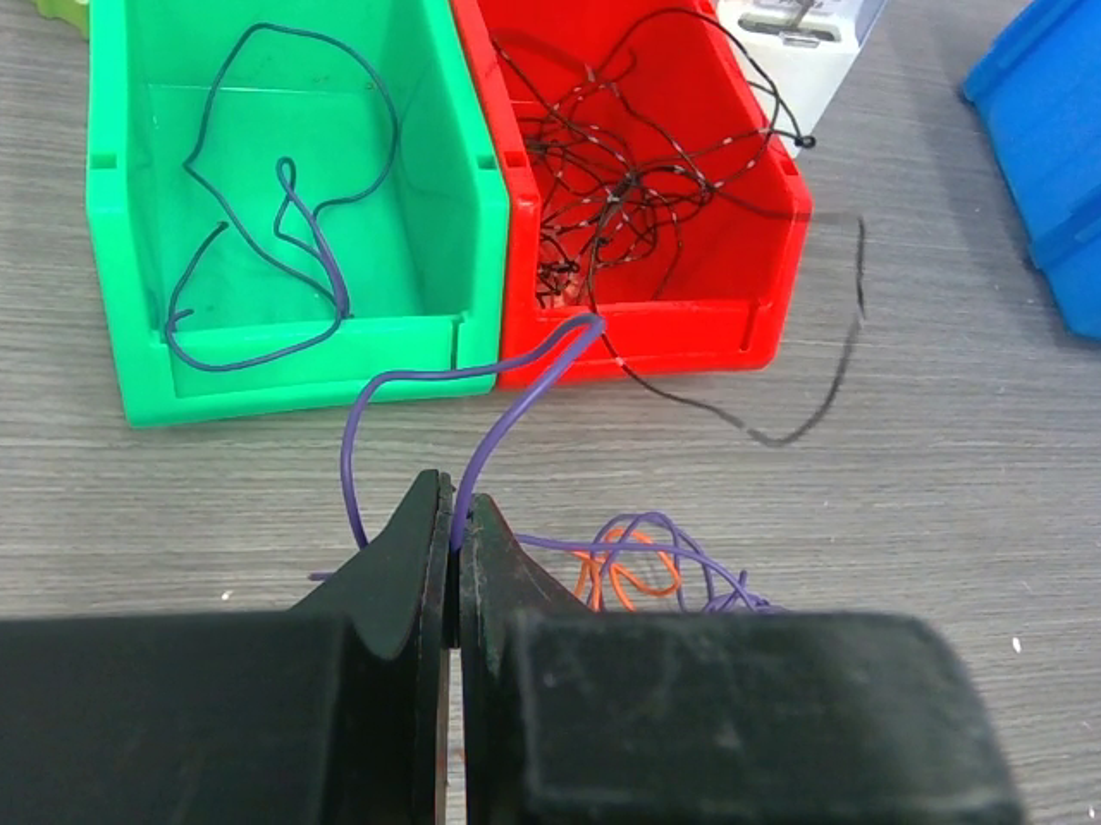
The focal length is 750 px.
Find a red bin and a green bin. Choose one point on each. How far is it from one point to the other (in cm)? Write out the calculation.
Red bin: at (697, 310), depth ≈ 27.7 cm
Green bin: at (418, 239), depth ≈ 29.4 cm
Difference in the image plane ≈ 10.9 cm
Depth difference = 29.4 − 27.7 = 1.7 cm
Straight-line distance = √(difference in the image plane² + depth difference²) = √(10.9² + 1.7²) = 11.0 cm
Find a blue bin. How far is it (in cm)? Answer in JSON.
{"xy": [1081, 86], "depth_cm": 40.9}
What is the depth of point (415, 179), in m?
0.295
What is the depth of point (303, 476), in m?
0.261
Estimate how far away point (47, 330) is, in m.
0.260
